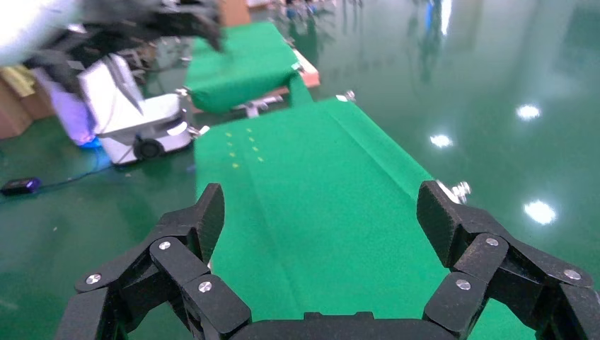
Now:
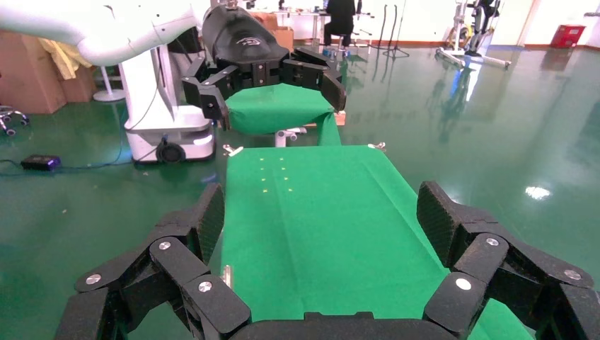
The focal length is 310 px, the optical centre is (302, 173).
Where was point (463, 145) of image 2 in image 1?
[444, 80]
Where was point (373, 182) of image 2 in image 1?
[345, 134]
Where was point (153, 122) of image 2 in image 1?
[122, 122]
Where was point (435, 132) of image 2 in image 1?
[414, 72]
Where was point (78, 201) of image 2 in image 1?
[66, 216]
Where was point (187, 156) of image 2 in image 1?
[166, 148]
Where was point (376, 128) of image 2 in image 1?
[356, 81]
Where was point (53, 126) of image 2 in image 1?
[26, 147]
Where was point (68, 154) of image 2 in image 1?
[47, 172]
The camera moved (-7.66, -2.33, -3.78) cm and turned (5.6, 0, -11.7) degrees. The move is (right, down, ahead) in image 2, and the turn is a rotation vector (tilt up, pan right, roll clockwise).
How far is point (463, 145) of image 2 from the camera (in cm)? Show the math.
Match in image 1: (444, 80)
Lens distortion: small
Without the rotation = (444, 80) rotated by (-5.6, 0, 11.7) degrees = (454, 142)
Parallax in x = 454 − 463 = -9 px, too small to triangulate
Estimated depth ≈ 212.9 cm
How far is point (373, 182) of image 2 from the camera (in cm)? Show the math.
Match in image 1: (345, 134)
Lens distortion: small
Without the rotation = (345, 134) rotated by (-5.6, 0, 11.7) degrees = (349, 174)
Parallax in x = 349 − 373 = -24 px
Pixels from centre = 349 − 302 = 47 px
Depth = (focal length × move right − pixels from centre × move ahead) ÷ parallax = (310 × (-7.66) − 47 × (-3.78)) ÷ (-24) = (-2374.6 − (-177.66)) ÷ (-24) = -2196.94 ÷ (-24) = 91.5 cm
